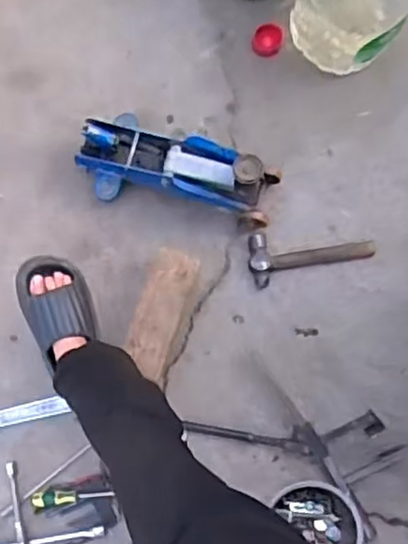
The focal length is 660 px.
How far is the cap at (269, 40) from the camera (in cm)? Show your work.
Edges: (267, 23), (267, 57)
Real span ≈ 7.2 cm
Span in pixels = 57 - 23 = 34 px
Depth = focal length * real span / span in pixels = 660 * 7.2 / 34 = 139.8 cm
